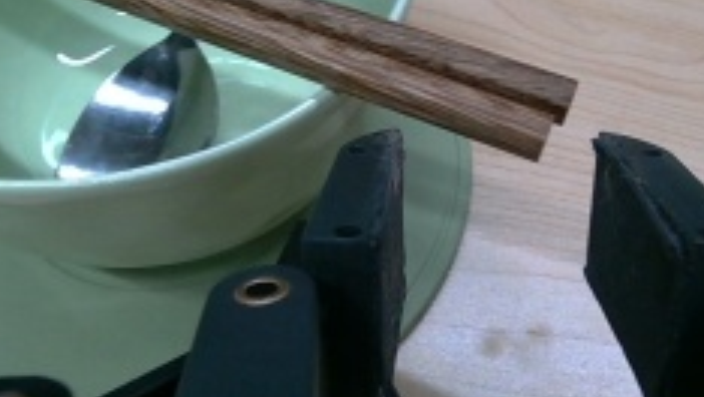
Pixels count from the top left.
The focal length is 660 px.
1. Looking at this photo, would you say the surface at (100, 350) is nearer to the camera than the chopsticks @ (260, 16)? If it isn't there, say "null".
nope
